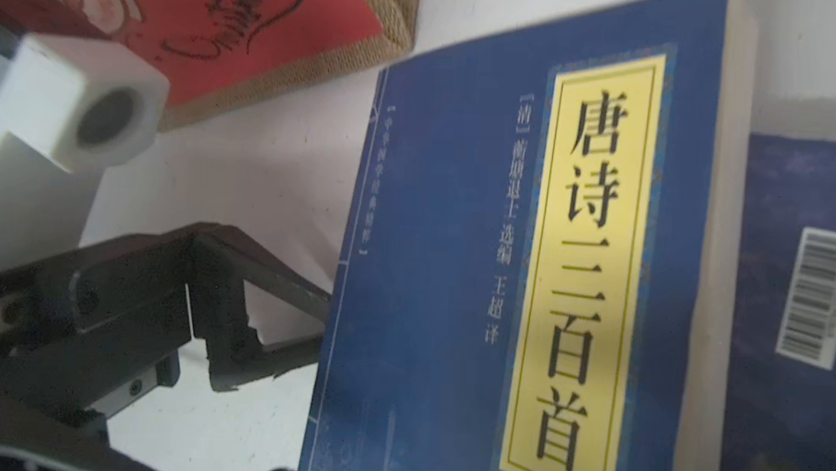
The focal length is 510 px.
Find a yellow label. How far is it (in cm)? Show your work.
Position in the image: (587, 280)
Edges: (528, 275), (637, 289)
Span in pixels = √((637 - 528)² + (289 - 275)²) = 110 px
Actual span ≈ 2.7 cm
Distance = focal length · actual span / span in pixels = 510 · 2.7 / 110 = 12.5 cm
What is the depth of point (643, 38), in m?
0.12
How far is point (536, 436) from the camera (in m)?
0.12
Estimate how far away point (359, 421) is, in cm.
15.2
